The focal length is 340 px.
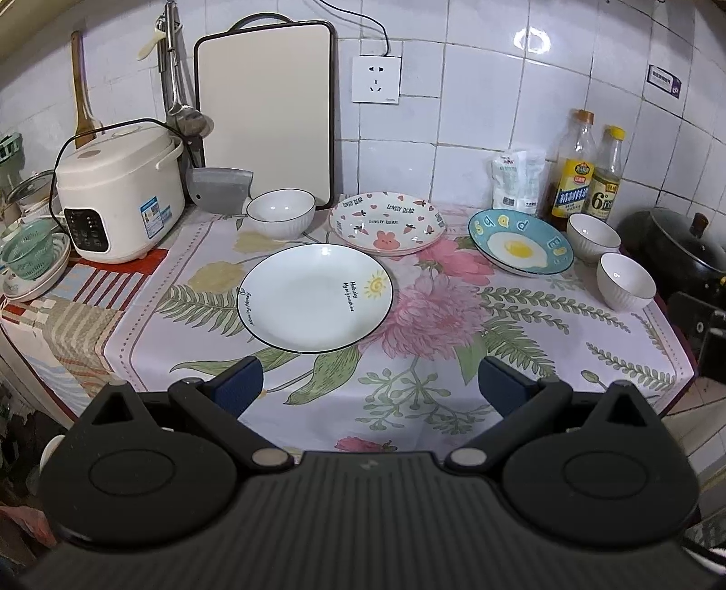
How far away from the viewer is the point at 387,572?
0.03m

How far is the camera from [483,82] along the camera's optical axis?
52.0 centimetres

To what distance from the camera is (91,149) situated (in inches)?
16.71

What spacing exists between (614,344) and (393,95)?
21.87 inches

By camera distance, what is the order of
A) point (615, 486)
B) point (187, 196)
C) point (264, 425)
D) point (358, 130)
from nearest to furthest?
point (615, 486), point (264, 425), point (358, 130), point (187, 196)

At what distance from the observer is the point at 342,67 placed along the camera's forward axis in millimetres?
523

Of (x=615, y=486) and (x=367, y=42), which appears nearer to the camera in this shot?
(x=615, y=486)

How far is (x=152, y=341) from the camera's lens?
39.3 cm

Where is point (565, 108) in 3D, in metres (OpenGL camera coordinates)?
(0.396, 0.345, -0.523)

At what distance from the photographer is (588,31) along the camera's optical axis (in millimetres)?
405

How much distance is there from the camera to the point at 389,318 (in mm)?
440

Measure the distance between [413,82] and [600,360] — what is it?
0.55 meters

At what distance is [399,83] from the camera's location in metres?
0.53

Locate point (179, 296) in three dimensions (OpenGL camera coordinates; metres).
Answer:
(-0.282, -0.022, -0.459)

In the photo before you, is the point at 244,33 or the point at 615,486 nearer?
the point at 615,486

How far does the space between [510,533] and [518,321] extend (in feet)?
1.44

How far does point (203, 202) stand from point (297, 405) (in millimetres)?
482
